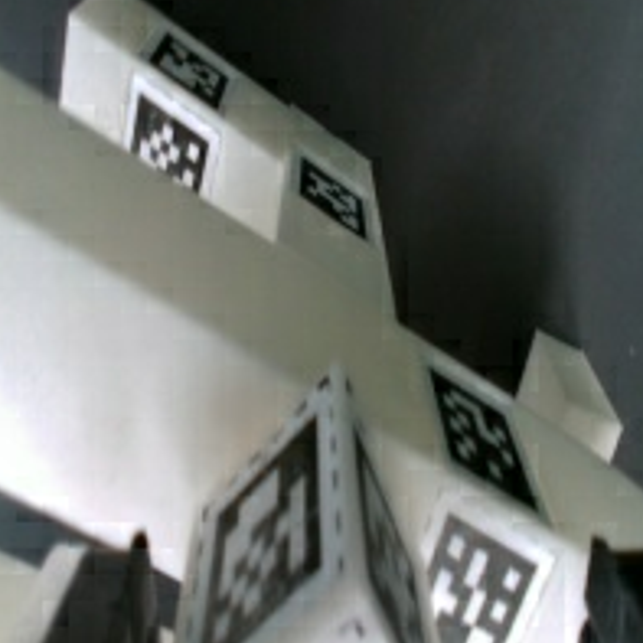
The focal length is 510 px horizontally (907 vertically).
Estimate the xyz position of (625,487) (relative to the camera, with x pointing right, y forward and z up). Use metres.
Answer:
(0.074, 0.124, -0.023)

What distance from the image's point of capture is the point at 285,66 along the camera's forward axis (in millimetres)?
174

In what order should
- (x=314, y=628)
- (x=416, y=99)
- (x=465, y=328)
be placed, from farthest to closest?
(x=465, y=328), (x=416, y=99), (x=314, y=628)

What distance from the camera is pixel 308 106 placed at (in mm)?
177

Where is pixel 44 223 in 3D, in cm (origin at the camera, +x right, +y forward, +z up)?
(-4.4, 8.2, 0.9)

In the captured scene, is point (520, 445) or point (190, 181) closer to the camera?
point (520, 445)

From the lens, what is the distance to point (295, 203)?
0.13 m

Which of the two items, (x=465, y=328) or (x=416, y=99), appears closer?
(x=416, y=99)

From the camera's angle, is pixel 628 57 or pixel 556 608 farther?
pixel 628 57

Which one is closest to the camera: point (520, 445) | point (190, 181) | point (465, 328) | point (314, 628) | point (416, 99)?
point (314, 628)

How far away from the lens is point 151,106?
0.492 ft

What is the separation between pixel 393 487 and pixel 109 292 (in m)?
0.05

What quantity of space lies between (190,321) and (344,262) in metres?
0.05

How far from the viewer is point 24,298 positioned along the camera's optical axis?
0.08 meters

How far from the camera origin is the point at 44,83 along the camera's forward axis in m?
0.18

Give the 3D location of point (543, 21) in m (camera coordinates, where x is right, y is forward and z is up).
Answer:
(0.074, 0.170, 0.056)

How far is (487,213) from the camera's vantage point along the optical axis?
7.36 inches

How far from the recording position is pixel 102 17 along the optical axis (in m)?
0.15

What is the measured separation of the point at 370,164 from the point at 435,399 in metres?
0.09

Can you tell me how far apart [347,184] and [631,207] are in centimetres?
11.0

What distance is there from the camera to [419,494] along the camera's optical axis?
9.4 centimetres

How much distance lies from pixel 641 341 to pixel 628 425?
0.87 inches

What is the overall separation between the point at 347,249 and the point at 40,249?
71mm
